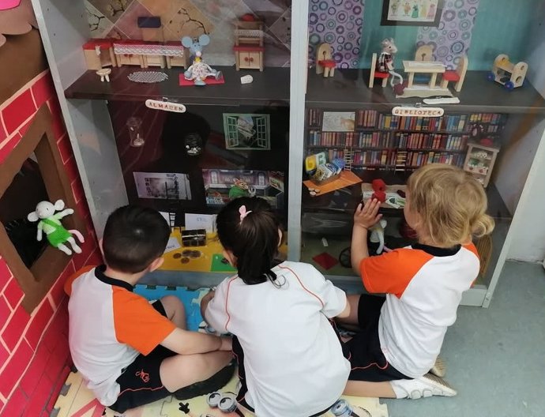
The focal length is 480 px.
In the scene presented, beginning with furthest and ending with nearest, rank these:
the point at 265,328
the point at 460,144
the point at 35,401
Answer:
the point at 460,144 → the point at 35,401 → the point at 265,328

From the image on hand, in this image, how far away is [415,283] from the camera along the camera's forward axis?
51.6 inches

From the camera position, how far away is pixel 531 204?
6.09ft

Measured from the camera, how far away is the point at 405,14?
4.91 feet

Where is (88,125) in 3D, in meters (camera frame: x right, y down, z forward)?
(-0.64, -0.29, 1.67)

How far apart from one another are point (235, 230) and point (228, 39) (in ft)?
2.47

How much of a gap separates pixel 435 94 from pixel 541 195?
71cm

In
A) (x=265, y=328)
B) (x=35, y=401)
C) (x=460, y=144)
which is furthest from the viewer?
(x=460, y=144)

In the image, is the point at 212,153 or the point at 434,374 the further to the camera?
the point at 212,153

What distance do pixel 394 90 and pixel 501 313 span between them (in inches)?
37.9

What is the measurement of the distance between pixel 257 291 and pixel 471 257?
24.0 inches

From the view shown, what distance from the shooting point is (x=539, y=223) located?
1.90 meters

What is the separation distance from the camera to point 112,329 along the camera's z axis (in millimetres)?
1284

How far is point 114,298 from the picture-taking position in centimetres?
127

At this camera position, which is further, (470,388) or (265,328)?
(470,388)

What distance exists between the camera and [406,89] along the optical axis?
1.48 m

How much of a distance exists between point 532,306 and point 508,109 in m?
0.85

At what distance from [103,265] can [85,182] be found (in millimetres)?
442

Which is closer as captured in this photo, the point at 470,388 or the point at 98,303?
the point at 98,303

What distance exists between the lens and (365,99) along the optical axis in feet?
4.71

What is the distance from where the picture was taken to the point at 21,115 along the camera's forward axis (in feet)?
4.46

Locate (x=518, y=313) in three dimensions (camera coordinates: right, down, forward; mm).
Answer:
(930, 395, 1811)

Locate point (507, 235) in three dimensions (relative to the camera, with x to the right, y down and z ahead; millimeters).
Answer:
(803, 93, 1637)
